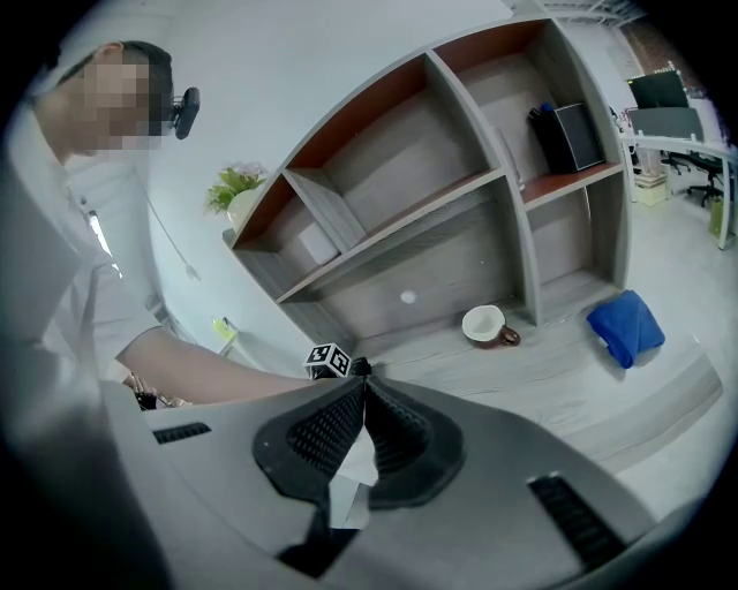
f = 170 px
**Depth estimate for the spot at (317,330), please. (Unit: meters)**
approximately 0.582 meters

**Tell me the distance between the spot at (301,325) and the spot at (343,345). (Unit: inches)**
approximately 7.3 inches

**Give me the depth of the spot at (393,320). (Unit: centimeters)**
approximately 58.5 centimeters

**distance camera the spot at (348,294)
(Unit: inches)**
approximately 22.6 inches

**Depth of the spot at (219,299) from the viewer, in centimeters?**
approximately 105.7 centimeters

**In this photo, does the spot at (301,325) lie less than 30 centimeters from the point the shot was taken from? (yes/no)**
no

